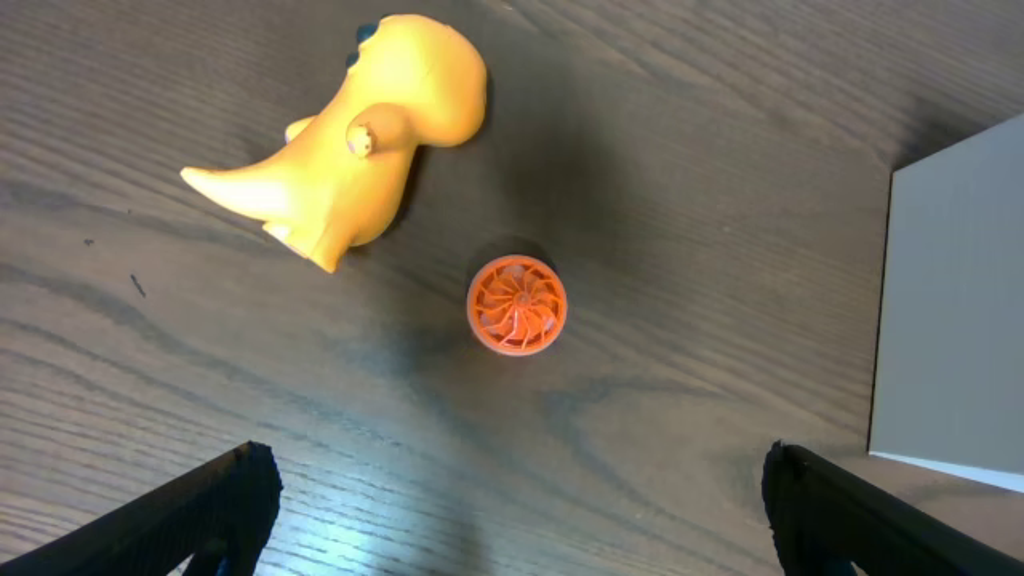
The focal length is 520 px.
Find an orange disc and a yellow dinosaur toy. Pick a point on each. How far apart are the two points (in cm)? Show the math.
Orange disc: pixel (517, 304), depth: about 25.9 cm
Yellow dinosaur toy: pixel (322, 191), depth: about 22.4 cm
Gap across the image: about 9.8 cm
Depth gap = 25.9 - 22.4 = 3.5 cm
Straight-line distance = sqrt(gap across the image^2 + depth gap^2) = sqrt(9.8^2 + 3.5^2) = 10.4 cm
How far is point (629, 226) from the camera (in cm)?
30.8
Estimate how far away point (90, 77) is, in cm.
27.5
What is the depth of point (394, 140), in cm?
22.6
